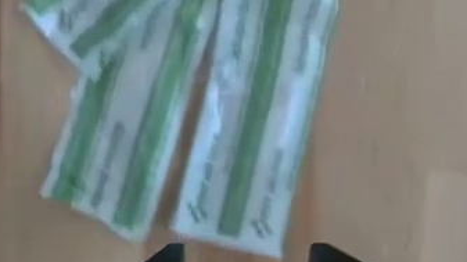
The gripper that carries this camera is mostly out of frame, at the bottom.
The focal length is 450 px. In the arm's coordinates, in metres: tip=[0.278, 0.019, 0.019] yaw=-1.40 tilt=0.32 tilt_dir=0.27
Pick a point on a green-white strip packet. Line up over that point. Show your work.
Green-white strip packet: pixel (111, 160)
Where the gripper would land: (248, 240)
Offset right in the picture ≈ -0.041 m
Offset up in the picture ≈ 0.024 m
Picture right, in the arm's axes = (cos(yaw), sin(yaw)) = (cos(-1.40), sin(-1.40)) = (0.170, -0.985)
Picture up, in the arm's axes = (-sin(yaw), cos(yaw)) = (0.985, 0.170)
Move = offset right × picture right + offset up × picture up = -0.041 × (0.170, -0.985) + 0.024 × (0.985, 0.170) = (0.017, 0.044) m
New position = tip + move = (0.278, 0.019) + (0.017, 0.044) = (0.295, 0.063) m
Distance to move = √(0.017² + 0.044²) = 0.047 m
Lined up before moving (within 0.02 m)? 0.047 ≥ 0.02, so no
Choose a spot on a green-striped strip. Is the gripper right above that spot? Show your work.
Green-striped strip: pixel (280, 2)
Where the gripper would land: (248, 240)
Offset right in the picture ≈ 0.009 m
Offset up in the picture ≈ 0.072 m
Picture right, in the arm's axes = (cos(yaw), sin(yaw)) = (cos(-1.40), sin(-1.40)) = (0.170, -0.985)
Picture up, in the arm's axes = (-sin(yaw), cos(yaw)) = (0.985, 0.170)
Move = offset right × picture right + offset up × picture up = 0.009 × (0.170, -0.985) + 0.072 × (0.985, 0.170) = (0.072, 0.003) m
New position = tip + move = (0.278, 0.019) + (0.072, 0.003) = (0.350, 0.022) m
Distance to move = √(0.072² + 0.003²) = 0.072 m
Lined up (within 0.02 m)? 0.072 ≥ 0.02, so no
